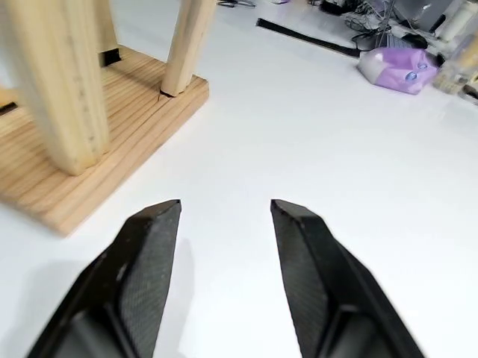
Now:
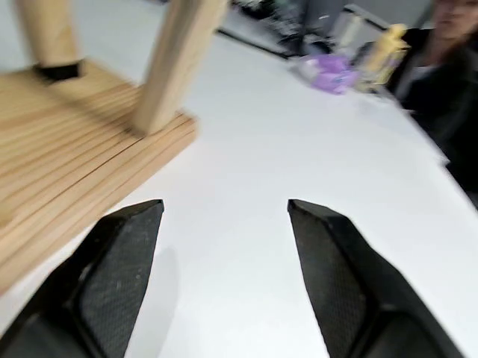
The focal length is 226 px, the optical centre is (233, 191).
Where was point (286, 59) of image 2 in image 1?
[357, 55]
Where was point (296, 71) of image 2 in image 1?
[364, 67]
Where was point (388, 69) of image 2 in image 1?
out of view
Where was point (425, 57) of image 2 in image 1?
out of view
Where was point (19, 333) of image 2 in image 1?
on the gripper
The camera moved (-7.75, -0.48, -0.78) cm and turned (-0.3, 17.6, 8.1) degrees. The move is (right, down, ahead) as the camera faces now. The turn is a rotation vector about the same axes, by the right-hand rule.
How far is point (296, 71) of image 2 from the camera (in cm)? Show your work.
Same point in image 1: (364, 67)
Lens distortion: small
Without the rotation = (364, 67) rotated by (0.3, -17.6, -8.1) degrees = (267, 68)
Disparity in x = 267 - 296 = -29 px
Pixels from centre = 267 - 233 = 34 px
Depth = (focal length × move right - pixels from centre × move ahead) / disparity = (226 × (-7.75) - 34 × (-0.78)) / (-29) = (-1751.5 - (-26.52)) / (-29) = -1724.98 / (-29) = 59.5 cm
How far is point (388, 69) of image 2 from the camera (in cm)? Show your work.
Same point in image 1: out of view, so can't triangulate
Depth ≈ 64.6 cm
